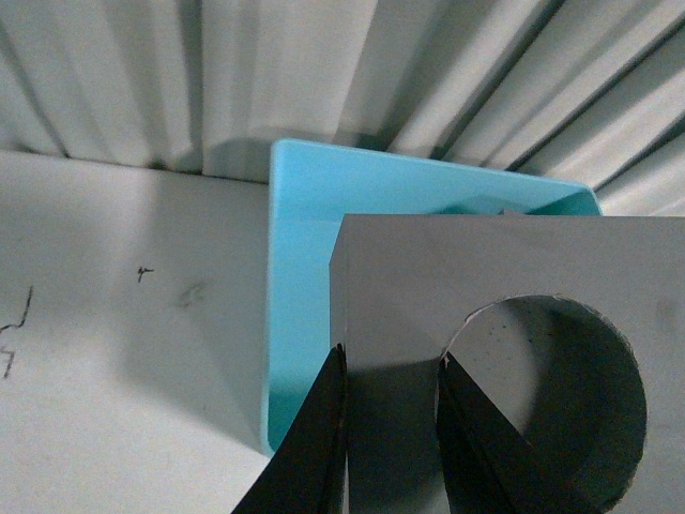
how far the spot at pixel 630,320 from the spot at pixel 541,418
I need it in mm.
33
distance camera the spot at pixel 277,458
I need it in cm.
6.7
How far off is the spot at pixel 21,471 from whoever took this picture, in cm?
28.4
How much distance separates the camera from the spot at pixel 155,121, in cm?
35.5
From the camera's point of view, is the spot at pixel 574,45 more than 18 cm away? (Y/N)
Y
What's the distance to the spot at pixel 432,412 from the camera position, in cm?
9.1
